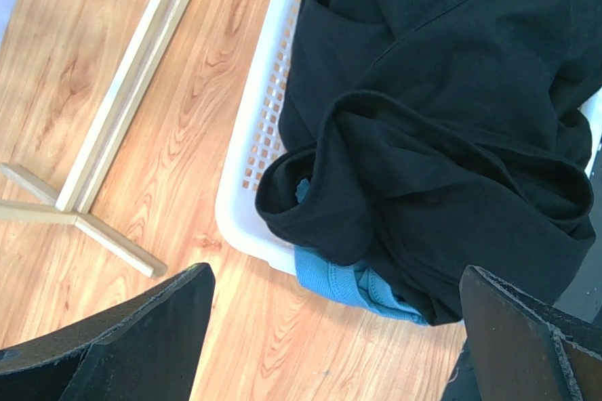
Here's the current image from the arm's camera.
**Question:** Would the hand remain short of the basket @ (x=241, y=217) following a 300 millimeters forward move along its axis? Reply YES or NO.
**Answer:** NO

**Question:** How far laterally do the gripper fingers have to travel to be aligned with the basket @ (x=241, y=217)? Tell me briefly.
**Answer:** Approximately 83 millimeters to the left.

